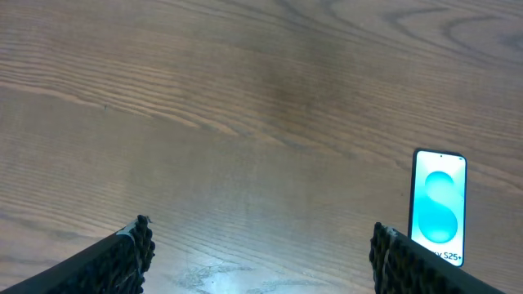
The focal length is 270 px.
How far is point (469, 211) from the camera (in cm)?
38.2
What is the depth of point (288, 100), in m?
0.412
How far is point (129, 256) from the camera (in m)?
0.087
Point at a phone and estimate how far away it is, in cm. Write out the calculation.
Position in the image: (438, 184)
Opposite edges: (410, 206), (465, 208)
Span in pixels = sqrt((465 - 410)^2 + (208 - 206)^2) = 55 px
Real span: about 7.7 cm
Distance = focal length * real span / span in pixels = 270 * 7.7 / 55 = 37.8 cm
